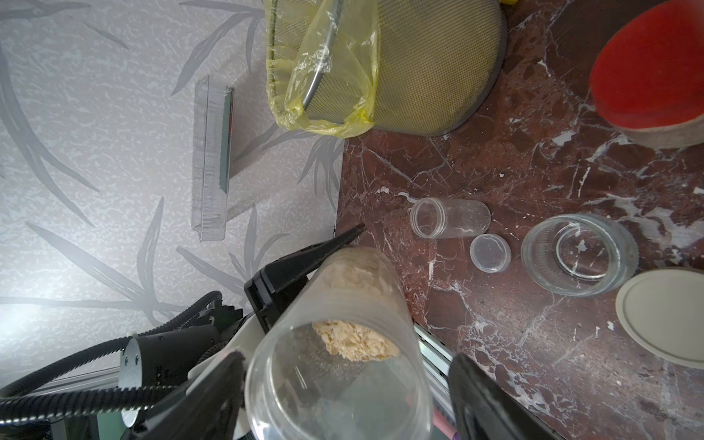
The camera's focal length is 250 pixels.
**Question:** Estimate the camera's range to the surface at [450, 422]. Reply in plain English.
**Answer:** The surface at [450, 422] appears at a camera distance of 17.1 in.

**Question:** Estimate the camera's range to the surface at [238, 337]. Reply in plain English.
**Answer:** The surface at [238, 337] appears at a camera distance of 6.4 in.

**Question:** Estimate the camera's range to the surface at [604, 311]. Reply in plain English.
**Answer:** The surface at [604, 311] appears at a camera distance of 10.8 in.

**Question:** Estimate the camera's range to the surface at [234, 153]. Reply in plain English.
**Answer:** The surface at [234, 153] appears at a camera distance of 27.5 in.

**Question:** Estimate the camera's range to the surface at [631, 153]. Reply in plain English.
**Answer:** The surface at [631, 153] appears at a camera distance of 10.1 in.

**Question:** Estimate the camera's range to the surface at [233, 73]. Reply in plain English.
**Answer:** The surface at [233, 73] appears at a camera distance of 25.7 in.

